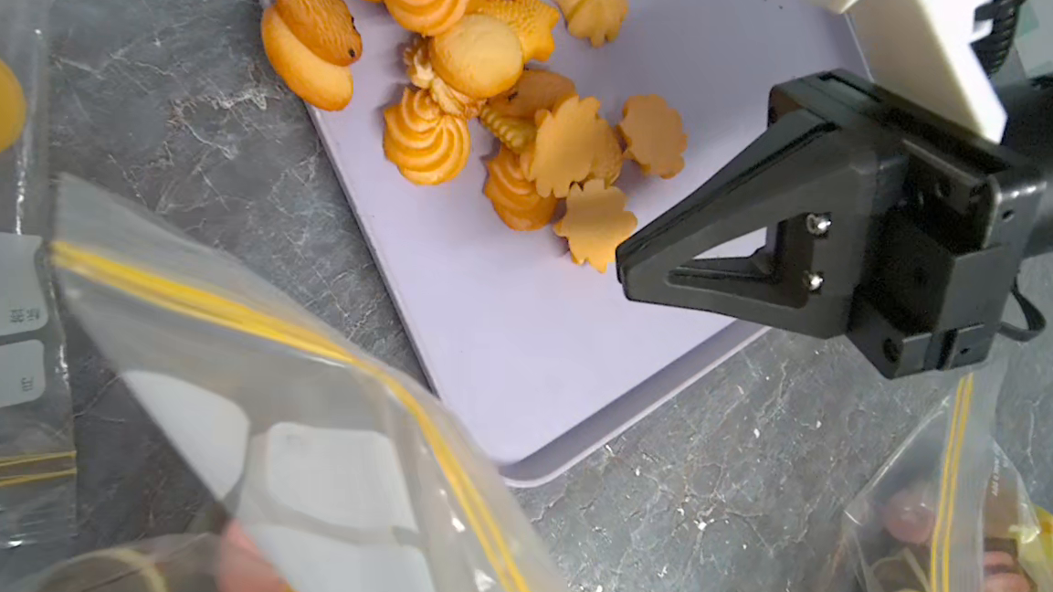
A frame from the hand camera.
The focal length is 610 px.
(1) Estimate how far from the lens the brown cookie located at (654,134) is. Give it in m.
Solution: 0.318
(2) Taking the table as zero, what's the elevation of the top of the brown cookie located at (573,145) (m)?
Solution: 0.047
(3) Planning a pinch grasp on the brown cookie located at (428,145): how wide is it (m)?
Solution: 0.040
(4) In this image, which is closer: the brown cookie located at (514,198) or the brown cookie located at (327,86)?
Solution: brown cookie located at (327,86)
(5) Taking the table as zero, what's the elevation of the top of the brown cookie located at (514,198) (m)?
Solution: 0.016
